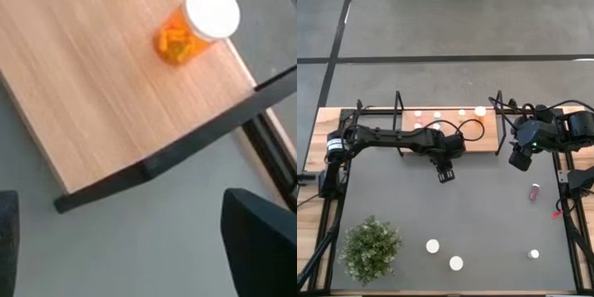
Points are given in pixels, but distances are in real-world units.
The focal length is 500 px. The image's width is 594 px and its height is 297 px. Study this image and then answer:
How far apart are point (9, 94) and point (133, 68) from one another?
0.104 meters

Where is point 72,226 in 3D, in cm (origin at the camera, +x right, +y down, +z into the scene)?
(-6.3, 6.3, 40.6)

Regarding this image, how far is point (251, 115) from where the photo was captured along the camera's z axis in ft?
0.910

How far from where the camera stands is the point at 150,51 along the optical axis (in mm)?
420

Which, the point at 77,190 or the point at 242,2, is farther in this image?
the point at 242,2

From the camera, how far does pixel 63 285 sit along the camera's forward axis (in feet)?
1.291

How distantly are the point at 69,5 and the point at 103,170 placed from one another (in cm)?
13.9

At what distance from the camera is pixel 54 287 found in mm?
390

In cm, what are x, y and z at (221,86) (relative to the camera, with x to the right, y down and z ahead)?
(6.1, -5.4, 43.9)

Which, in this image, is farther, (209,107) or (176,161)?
(209,107)

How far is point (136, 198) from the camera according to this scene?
434 millimetres

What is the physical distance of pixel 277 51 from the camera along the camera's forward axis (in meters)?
1.597

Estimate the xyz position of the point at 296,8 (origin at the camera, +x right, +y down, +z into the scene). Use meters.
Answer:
(0.470, -0.454, 1.667)

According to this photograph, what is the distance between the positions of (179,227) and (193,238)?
0.052ft

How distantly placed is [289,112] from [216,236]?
3.891 feet

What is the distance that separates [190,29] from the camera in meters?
0.375

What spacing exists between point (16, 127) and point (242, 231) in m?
0.332

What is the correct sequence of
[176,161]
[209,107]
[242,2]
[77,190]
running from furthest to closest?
1. [242,2]
2. [209,107]
3. [77,190]
4. [176,161]

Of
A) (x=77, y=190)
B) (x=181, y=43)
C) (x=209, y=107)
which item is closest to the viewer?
(x=77, y=190)

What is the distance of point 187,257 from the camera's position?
0.441 meters

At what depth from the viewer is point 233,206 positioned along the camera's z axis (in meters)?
0.103

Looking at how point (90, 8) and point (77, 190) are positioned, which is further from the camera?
point (90, 8)

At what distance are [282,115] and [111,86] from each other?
1229mm
